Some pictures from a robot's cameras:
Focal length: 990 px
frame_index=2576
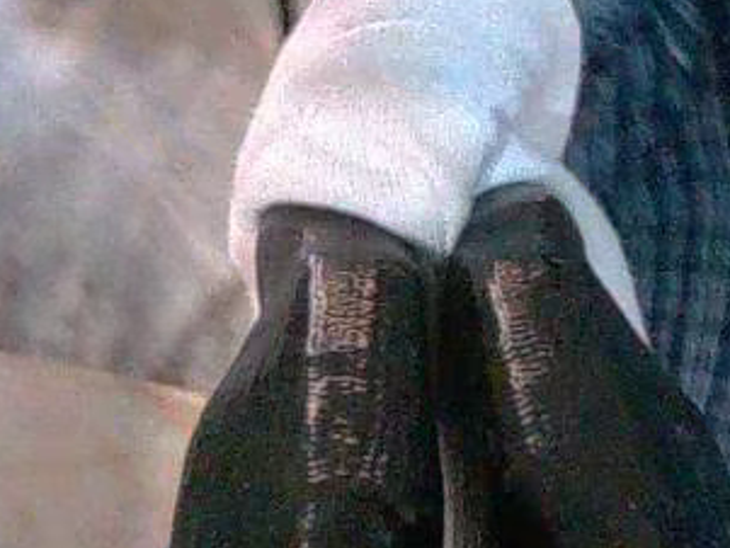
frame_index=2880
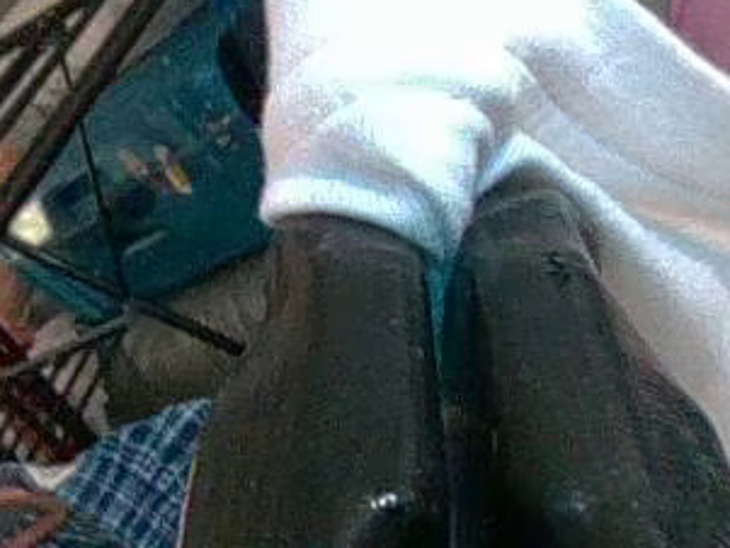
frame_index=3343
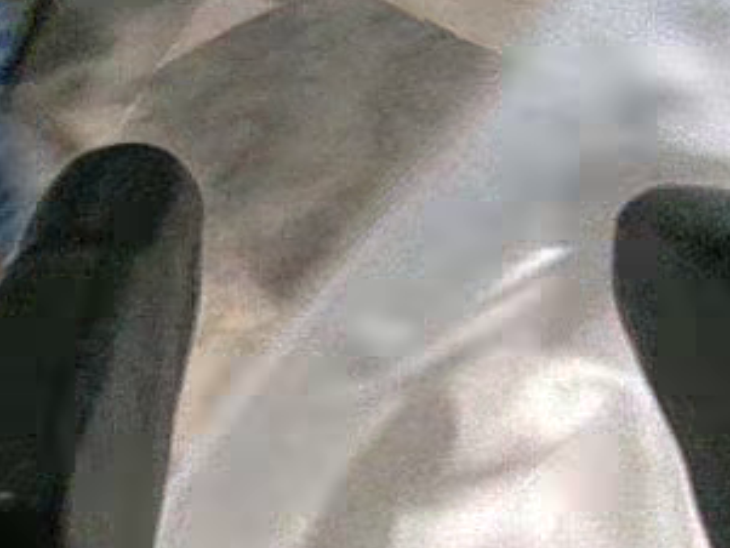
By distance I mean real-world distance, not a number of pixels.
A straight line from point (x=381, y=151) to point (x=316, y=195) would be 7.2 cm long.
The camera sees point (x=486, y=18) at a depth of 89.4 cm.
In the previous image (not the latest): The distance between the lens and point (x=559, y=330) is 7.0 cm.
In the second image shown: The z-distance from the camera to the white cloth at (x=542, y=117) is 9.7 cm.
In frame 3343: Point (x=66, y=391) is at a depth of 6.2 cm.
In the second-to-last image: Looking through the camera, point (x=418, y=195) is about 8.1 cm away.
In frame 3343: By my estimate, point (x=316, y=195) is 89.0 cm from the camera.
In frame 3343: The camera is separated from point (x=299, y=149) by 91.2 cm.
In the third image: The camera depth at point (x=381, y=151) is 88.4 cm.
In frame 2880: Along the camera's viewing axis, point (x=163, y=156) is 113.6 cm out.
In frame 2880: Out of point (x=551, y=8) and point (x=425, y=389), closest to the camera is point (x=425, y=389).
